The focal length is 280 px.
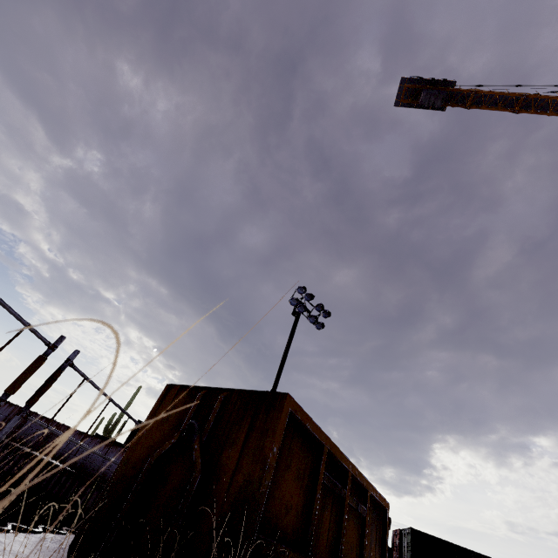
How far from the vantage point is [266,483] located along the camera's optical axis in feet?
7.20

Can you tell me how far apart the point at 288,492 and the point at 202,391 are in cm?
134

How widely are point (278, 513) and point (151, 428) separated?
1.68 meters

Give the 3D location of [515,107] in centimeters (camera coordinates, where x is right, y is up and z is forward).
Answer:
(2935, 2124, 3459)

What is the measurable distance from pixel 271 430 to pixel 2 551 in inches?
84.9

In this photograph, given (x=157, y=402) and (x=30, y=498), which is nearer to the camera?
(x=157, y=402)

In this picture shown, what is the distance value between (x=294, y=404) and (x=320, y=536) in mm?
1443

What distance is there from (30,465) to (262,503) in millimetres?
2451

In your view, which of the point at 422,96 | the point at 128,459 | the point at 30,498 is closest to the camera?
the point at 128,459

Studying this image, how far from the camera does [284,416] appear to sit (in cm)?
253

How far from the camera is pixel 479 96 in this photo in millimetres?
35250

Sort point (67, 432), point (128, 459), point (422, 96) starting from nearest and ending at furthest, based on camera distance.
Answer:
point (67, 432)
point (128, 459)
point (422, 96)

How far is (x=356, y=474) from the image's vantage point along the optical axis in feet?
11.9

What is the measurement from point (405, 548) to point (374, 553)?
96.0 feet

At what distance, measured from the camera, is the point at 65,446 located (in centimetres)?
2178

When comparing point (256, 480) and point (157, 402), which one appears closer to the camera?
point (256, 480)

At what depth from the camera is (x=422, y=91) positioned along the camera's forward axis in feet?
117

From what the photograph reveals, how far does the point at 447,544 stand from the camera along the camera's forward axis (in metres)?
23.0

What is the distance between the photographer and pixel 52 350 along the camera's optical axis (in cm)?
251

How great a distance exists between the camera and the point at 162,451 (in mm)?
2742

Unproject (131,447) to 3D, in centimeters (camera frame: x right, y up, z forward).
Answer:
(-164, -188, 311)

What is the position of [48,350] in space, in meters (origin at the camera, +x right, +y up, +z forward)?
(-2.06, -0.63, 2.49)

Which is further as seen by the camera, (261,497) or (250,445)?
(250,445)
